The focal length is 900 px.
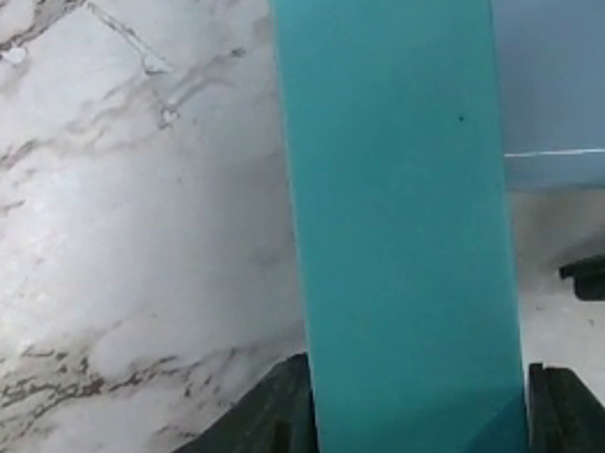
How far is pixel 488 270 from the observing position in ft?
0.416

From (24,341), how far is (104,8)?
2.42 inches

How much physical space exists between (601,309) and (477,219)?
7.3cm

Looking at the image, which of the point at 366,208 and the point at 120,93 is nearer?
the point at 366,208

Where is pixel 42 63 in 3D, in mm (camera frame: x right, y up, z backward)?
(-45, 29, -171)

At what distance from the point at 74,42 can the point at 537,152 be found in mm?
85

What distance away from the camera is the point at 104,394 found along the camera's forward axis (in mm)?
173

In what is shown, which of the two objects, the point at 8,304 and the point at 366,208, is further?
the point at 8,304

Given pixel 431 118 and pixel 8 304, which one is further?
pixel 8 304

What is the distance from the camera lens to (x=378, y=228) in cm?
12.7

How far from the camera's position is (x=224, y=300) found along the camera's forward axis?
17.6 cm

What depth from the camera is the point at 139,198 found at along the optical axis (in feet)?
0.570

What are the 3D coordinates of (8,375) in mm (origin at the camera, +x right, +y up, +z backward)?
(-51, -27, -171)

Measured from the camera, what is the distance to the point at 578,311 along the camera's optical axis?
18.5cm

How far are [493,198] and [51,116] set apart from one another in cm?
8.5

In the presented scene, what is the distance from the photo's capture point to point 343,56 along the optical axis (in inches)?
5.00

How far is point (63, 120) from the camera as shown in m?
0.172

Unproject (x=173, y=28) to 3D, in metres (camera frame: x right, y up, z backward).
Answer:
(-0.023, 0.036, -0.174)

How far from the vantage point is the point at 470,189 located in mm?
127

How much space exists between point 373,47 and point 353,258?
1.16 inches

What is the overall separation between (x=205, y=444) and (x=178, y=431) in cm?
7.1
